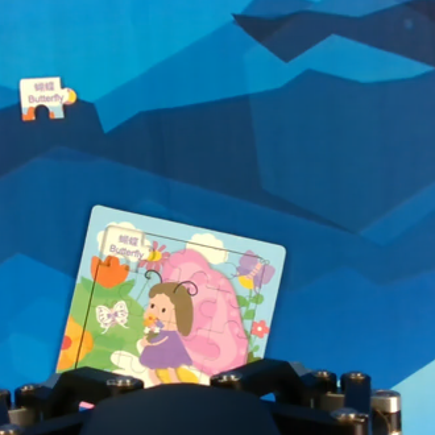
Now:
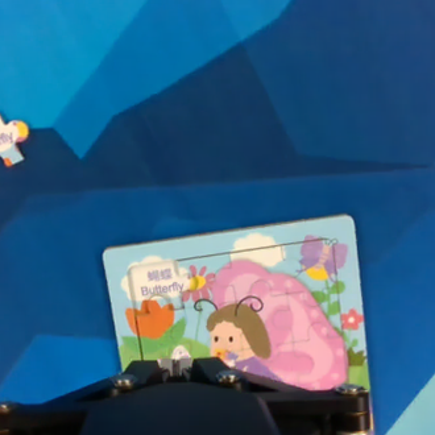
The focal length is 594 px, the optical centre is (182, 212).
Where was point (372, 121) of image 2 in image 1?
[322, 184]
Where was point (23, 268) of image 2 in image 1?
[29, 196]
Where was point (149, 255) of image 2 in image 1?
[126, 221]
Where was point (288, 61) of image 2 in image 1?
[276, 119]
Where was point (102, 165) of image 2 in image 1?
[118, 142]
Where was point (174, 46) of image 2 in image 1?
[201, 79]
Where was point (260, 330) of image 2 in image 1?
[188, 311]
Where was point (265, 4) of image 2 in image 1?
[273, 75]
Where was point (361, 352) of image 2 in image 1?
[259, 359]
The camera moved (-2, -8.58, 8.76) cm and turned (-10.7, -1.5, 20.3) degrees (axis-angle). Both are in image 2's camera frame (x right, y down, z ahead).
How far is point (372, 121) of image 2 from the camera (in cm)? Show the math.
In image 1: (322, 184)
Lens distortion: small
With the camera's turn undone = (322, 184) rotated by (10.7, 1.5, -20.3) degrees = (304, 20)
Shift in y = 20 - 121 = -101 px
Pixels from centre = 20 - 212 = -192 px
Depth = (focal length * move down - pixels from centre * move ahead) / shift = (594 * (-8.58) - (-192) * 8.76) / (-101) = (-5096.52 - (-1681.92)) / (-101) = -3414.6 / (-101) = 33.8 cm
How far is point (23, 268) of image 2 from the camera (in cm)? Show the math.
In image 1: (29, 196)
Lens distortion: small
With the camera's turn undone = (29, 196) rotated by (10.7, 1.5, -20.3) degrees = (28, 138)
Shift in y = 138 - 268 = -130 px
Pixels from centre = 138 - 212 = -74 px
Depth = (focal length * move down - pixels from centre * move ahead) / shift = (594 * (-8.58) - (-74) * 8.76) / (-130) = (-5096.52 - (-648.24)) / (-130) = -4448.28 / (-130) = 34.2 cm
